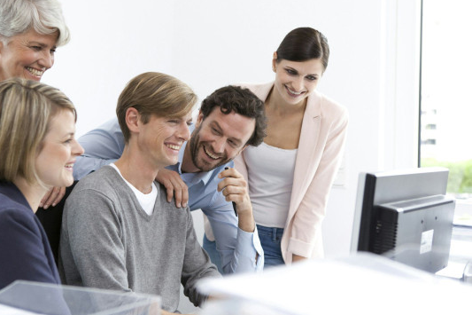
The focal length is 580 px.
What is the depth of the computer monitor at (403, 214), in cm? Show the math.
Edge pixels: (430, 168), (430, 272)
True size ≈ 21.7 cm
Size in the image = 272 - 168 = 104 px
Distance from the camera = focal length × true size / size in the image = 580 × 21.7 / 104 = 121.0 cm
